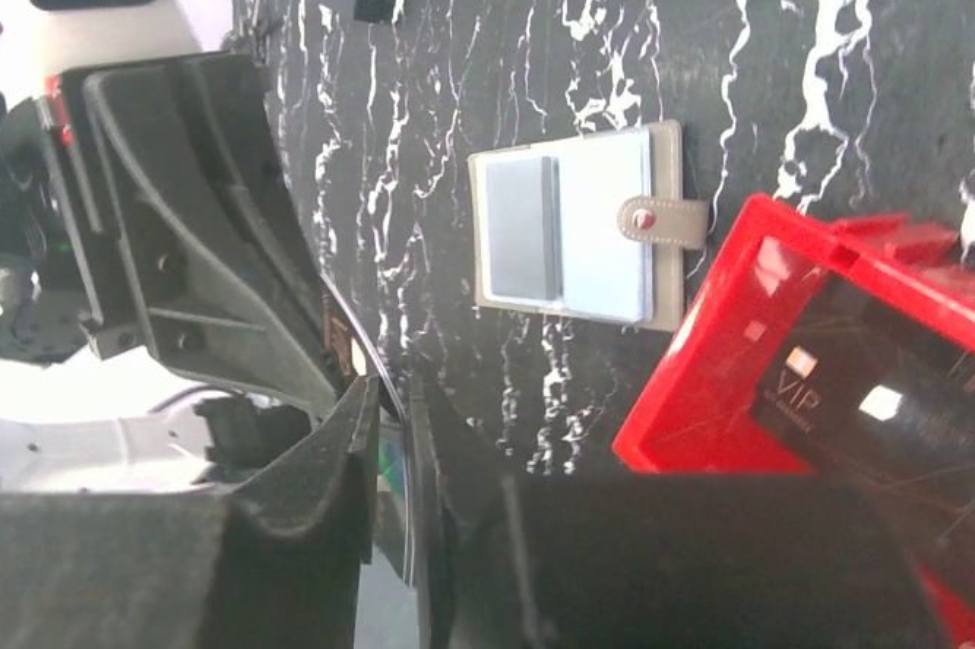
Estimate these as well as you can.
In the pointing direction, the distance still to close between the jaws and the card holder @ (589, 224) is 6.6 inches.
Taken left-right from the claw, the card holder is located 4.1 inches to the right.
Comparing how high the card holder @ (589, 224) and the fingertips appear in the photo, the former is higher.
